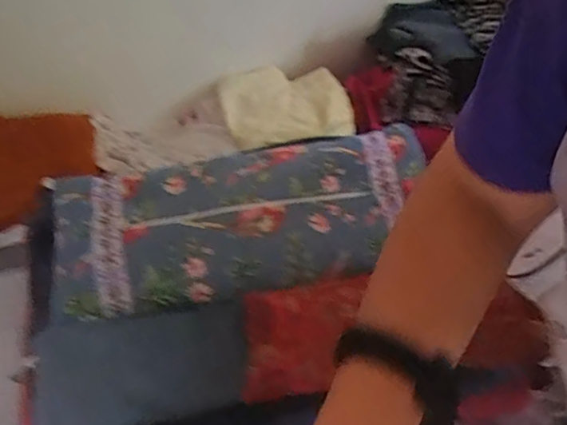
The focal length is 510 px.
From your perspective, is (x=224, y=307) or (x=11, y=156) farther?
(x=11, y=156)

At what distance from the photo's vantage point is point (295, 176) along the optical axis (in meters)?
0.552

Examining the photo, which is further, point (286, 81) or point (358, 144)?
point (286, 81)

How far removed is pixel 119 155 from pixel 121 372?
1.160 ft

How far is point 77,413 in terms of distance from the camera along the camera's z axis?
1.392ft

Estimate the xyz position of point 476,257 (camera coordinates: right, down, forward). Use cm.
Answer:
(12.9, 3.0, 34.0)

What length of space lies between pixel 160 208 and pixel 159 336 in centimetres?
13.1

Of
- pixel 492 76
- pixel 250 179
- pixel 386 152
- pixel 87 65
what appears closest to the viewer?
pixel 492 76

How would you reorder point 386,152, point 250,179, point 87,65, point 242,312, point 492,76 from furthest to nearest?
point 87,65
point 386,152
point 250,179
point 242,312
point 492,76

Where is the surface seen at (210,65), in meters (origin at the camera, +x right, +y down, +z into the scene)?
(-0.100, -0.202, 0.695)

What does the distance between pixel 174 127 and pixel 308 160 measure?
0.358m

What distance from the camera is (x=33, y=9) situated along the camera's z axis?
0.481 meters

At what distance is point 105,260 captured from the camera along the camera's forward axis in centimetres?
49.4

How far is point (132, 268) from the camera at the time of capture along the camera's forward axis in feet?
1.606

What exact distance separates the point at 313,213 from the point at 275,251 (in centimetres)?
6.2

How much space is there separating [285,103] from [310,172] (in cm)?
20.0

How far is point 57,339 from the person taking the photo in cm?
44.4

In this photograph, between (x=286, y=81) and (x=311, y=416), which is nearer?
(x=311, y=416)

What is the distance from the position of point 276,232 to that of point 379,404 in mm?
242

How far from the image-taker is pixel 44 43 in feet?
1.870

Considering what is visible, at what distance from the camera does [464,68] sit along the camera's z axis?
70.1 centimetres

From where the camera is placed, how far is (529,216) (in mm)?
342

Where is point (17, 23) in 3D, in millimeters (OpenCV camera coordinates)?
(-261, -186, 500)
